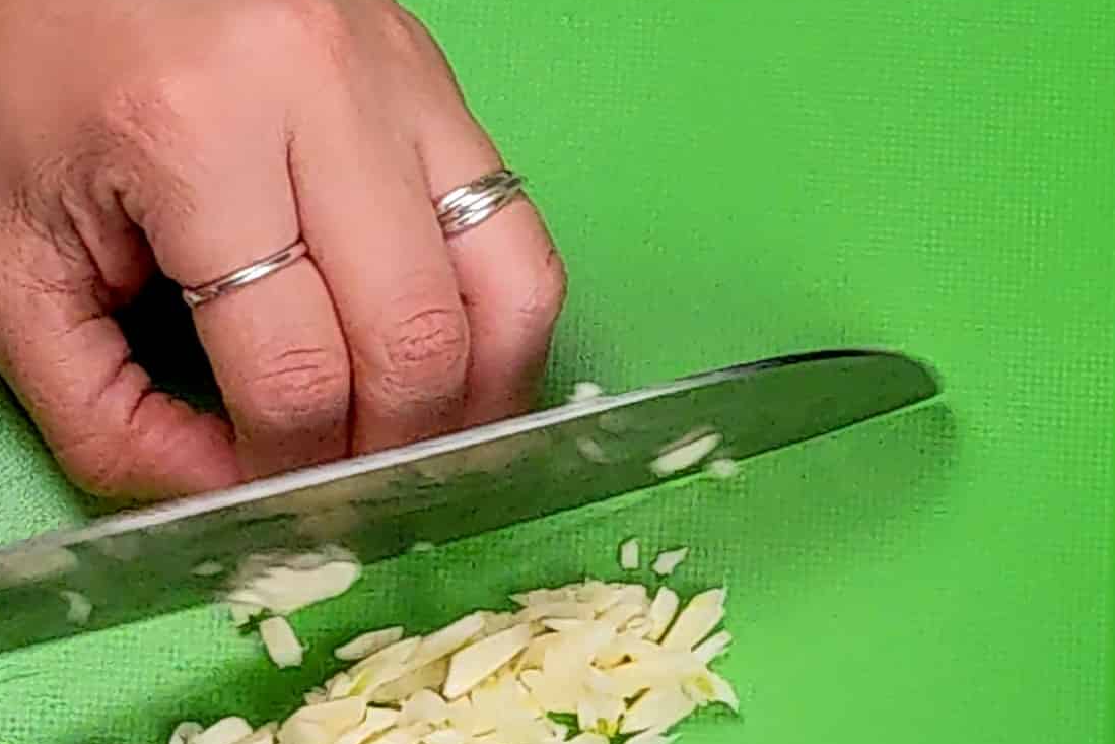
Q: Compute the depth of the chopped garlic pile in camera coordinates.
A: 727 mm
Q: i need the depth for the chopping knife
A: 707 mm
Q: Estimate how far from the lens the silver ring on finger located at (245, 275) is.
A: 692 mm
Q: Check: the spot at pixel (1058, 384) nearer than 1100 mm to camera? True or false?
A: True
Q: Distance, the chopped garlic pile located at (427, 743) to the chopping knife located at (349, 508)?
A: 46 mm
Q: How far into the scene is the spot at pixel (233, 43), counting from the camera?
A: 690 mm
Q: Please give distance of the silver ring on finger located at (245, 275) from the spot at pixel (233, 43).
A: 38 mm
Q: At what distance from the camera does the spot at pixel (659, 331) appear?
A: 753 mm
